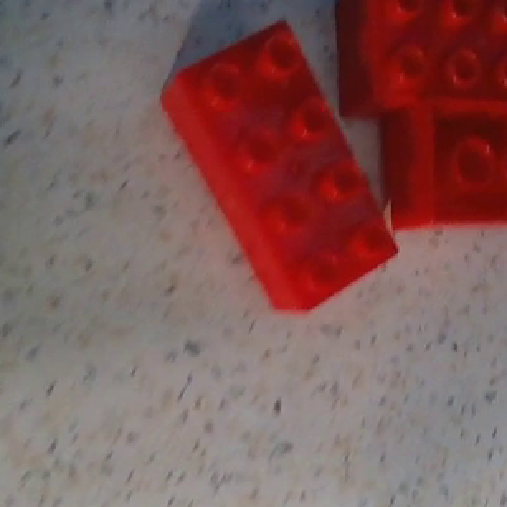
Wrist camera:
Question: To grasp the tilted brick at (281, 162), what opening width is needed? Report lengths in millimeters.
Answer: 35 mm

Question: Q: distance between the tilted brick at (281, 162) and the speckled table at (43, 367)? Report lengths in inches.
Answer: 3.0 in

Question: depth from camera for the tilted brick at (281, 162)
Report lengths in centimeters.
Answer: 15.1 cm

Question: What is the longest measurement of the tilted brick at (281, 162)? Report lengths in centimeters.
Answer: 6.2 cm

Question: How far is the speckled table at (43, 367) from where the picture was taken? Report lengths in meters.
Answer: 0.157 m

